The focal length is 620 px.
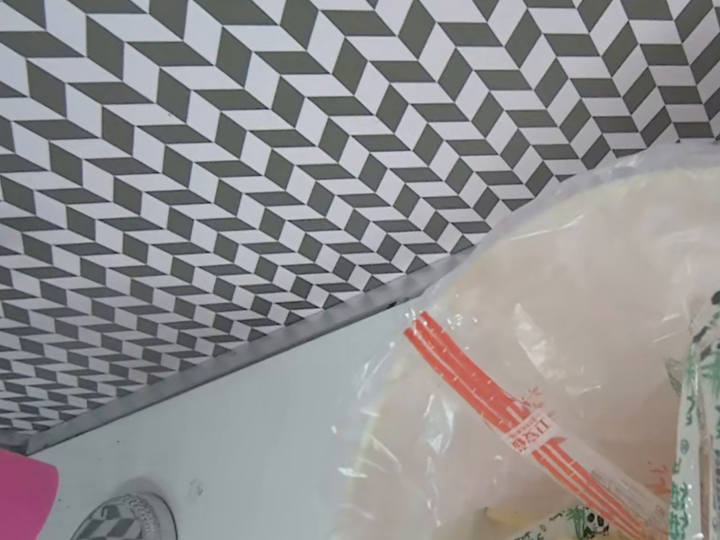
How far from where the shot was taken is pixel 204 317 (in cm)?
62.6

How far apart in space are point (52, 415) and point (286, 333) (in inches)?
12.49

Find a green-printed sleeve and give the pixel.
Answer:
(710, 452)

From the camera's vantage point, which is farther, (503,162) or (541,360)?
(503,162)

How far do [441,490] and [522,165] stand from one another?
28.5 centimetres

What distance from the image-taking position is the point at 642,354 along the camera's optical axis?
20.6 cm

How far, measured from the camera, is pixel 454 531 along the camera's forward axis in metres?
0.205

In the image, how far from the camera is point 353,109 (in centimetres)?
39.8

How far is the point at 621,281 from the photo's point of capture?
0.193 m

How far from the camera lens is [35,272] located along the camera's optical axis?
0.565m

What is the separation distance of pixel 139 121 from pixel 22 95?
0.179 feet

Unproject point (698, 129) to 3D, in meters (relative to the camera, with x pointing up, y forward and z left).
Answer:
(0.094, 0.391, -0.240)

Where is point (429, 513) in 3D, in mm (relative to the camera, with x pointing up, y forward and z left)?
(-73, 200, -24)

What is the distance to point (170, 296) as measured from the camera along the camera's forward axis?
1.946ft

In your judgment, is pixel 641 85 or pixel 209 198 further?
pixel 209 198

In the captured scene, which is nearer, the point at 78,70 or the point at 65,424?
the point at 78,70

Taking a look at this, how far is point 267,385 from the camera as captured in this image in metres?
0.622

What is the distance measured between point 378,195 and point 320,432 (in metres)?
0.206
